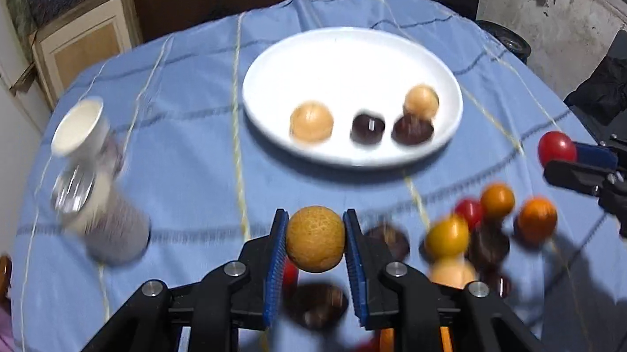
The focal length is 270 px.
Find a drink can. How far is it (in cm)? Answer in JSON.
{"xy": [101, 218], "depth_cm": 15.4}
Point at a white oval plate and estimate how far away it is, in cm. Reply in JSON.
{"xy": [344, 54], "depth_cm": 38.3}
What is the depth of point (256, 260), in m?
0.09
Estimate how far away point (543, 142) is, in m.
0.13
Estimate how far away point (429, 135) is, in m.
0.26
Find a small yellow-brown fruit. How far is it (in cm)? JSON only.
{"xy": [315, 239], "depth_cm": 10.2}
